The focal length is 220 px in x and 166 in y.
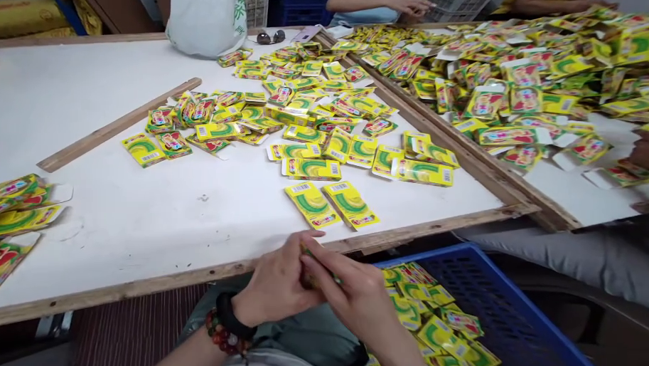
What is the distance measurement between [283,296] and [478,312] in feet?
2.766

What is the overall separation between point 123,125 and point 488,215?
801mm

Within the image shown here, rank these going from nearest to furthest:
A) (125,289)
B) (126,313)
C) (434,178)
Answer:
(125,289) → (434,178) → (126,313)

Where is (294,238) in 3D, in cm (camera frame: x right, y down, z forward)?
(-3.7, 8.8, 27.5)

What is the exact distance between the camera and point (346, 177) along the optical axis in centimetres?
49.8

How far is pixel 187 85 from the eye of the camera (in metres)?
0.549

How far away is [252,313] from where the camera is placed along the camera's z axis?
248mm

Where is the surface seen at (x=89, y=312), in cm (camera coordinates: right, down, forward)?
(-82.9, 62.7, 63.4)

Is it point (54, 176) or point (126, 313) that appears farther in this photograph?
point (126, 313)

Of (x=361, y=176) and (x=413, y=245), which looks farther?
(x=413, y=245)

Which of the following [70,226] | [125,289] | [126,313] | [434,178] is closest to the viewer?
[125,289]

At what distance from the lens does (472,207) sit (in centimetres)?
54.4

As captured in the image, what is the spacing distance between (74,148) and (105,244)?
0.965 feet

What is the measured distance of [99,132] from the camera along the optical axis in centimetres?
37.1

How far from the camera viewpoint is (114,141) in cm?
38.4

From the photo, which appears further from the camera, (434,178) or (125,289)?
(434,178)

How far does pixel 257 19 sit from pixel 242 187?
2129 millimetres

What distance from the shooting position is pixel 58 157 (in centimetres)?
31.6

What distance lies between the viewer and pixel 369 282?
9.14 inches

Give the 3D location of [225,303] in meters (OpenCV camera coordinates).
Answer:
(-0.119, 0.193, 0.260)

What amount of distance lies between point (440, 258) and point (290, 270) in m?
0.791

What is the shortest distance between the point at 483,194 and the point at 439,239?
0.525 m

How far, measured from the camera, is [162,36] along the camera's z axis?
27.73 inches
